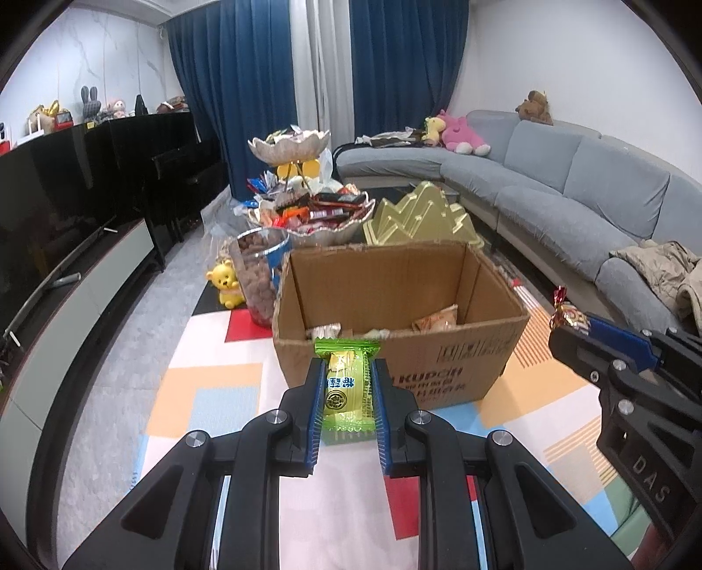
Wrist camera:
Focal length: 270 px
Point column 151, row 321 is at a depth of 1.11 m.
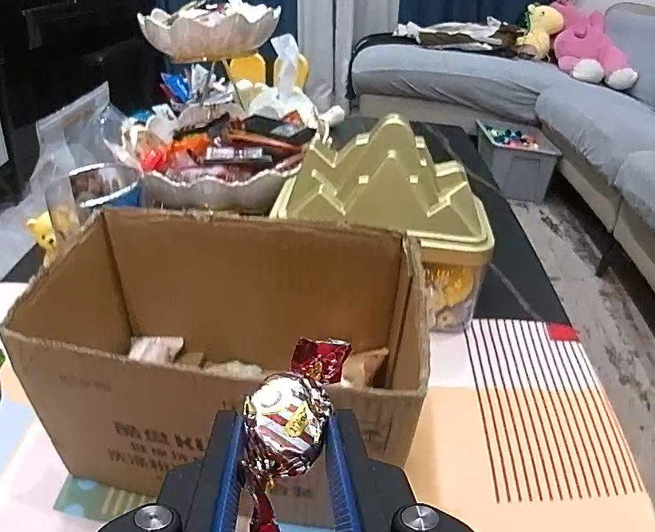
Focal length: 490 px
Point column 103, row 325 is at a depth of 0.36 m.
